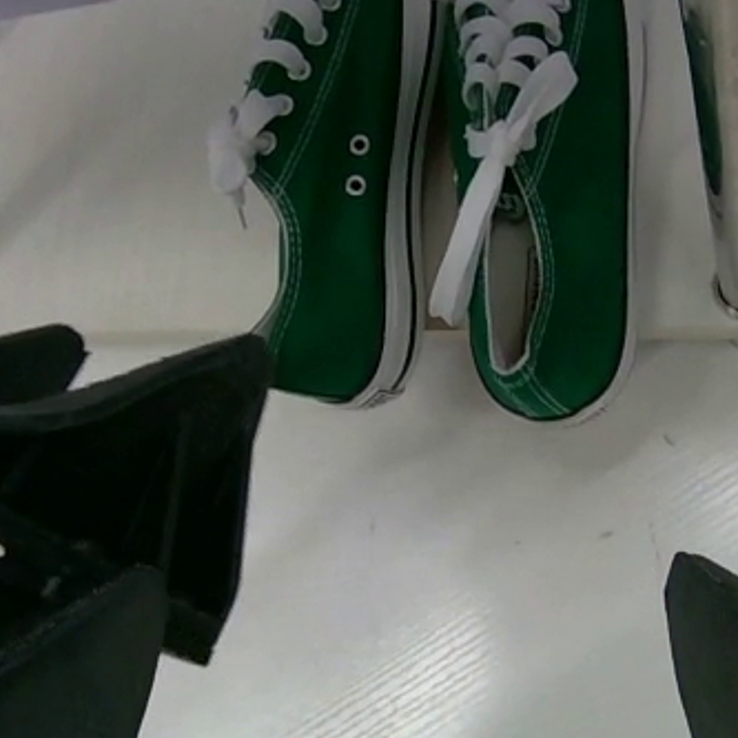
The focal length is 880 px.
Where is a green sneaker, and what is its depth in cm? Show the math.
Location: (329, 123)
Edges: (212, 155), (420, 169)
Span in pixels = sqrt((420 - 212)**2 + (169 - 155)**2) = 208 px
Actual span ~ 8.7 cm
Distance = focal length * actual span / span in pixels = 880 * 8.7 / 208 = 36.8 cm
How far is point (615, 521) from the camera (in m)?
0.433
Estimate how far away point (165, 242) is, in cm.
46.8
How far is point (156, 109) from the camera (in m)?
0.484
